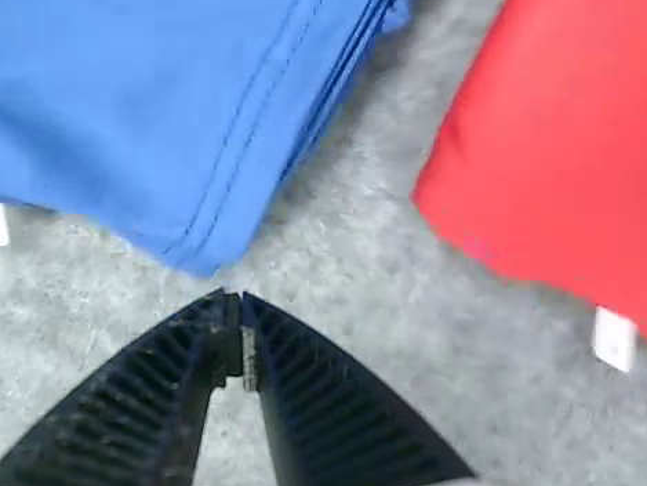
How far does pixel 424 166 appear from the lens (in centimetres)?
18.5

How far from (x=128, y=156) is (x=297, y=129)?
0.174 feet

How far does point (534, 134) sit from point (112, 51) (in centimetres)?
12.0

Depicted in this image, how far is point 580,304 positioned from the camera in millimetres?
224

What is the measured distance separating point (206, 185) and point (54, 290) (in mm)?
67

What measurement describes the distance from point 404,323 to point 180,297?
78 mm

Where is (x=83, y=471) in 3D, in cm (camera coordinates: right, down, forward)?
(-3.2, 3.1, 8.4)

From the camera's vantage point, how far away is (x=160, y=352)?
0.370ft

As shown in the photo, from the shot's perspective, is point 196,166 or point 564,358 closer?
point 196,166

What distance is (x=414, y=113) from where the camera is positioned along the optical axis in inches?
7.55

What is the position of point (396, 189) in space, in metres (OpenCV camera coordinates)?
(0.023, -0.017, 0.201)

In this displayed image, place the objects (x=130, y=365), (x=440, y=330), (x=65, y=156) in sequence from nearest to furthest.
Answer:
(x=130, y=365) → (x=65, y=156) → (x=440, y=330)

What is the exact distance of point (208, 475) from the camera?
0.798ft

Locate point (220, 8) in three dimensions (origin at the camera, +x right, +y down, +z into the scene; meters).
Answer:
(-0.029, -0.066, 0.175)

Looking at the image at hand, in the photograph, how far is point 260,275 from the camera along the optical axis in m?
0.210

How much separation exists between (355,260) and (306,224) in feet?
0.069

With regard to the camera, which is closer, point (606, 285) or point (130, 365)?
point (130, 365)

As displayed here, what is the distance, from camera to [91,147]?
187mm

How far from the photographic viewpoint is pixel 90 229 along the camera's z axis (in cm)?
20.1

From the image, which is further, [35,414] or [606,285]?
[35,414]

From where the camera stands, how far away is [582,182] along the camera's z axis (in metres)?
0.176

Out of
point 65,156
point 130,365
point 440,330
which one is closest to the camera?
point 130,365

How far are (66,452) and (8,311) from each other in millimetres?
143
